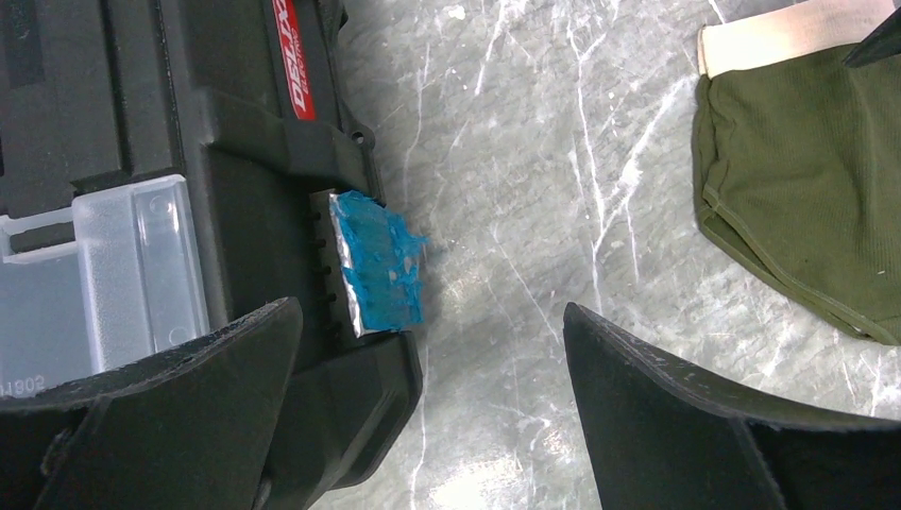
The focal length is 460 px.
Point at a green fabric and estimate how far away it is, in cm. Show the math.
Pixel: (796, 143)
Edges: (796, 58), (796, 301)
Span in the image = 301 - 58 = 243 px
Physical span ≈ 17.1 cm
Distance from the camera = focal length × physical span / span in the image = 460 × 17.1 / 243 = 32.4 cm
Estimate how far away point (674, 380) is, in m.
0.084
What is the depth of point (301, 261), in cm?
19.0
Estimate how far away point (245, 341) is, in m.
0.109
